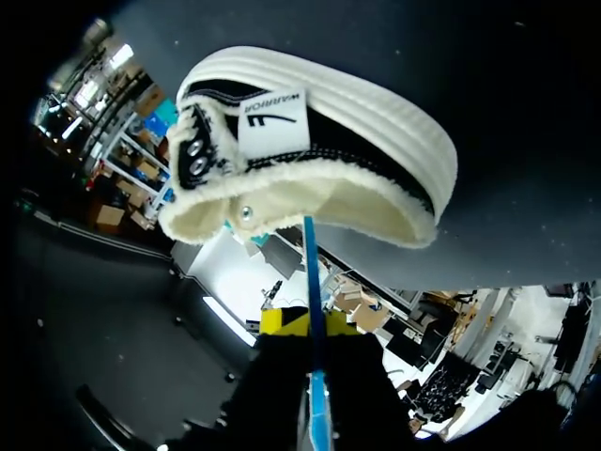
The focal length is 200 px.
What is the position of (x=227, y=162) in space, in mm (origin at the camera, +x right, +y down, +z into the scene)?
(-41, -37, 81)

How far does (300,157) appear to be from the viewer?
0.077 m

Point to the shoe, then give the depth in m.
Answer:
(319, 159), 0.074 m

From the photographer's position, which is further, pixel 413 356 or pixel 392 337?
pixel 392 337

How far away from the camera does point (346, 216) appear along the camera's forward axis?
131 mm

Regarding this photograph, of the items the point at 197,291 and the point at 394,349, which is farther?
the point at 197,291

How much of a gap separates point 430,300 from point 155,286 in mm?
5077

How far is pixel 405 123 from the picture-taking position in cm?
7.1

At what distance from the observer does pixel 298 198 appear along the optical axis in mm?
142

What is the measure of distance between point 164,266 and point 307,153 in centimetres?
533.6

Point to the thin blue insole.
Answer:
(310,263)

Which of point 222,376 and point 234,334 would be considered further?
point 234,334

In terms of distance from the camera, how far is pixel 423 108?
0.069 m

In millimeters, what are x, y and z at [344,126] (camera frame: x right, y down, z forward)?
(13, -50, 76)

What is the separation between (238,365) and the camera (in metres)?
3.153

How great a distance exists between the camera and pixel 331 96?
2.96 inches

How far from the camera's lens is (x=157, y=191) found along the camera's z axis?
2.330 metres

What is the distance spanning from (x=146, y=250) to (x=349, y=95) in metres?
4.985

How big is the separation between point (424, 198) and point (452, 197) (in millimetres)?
55
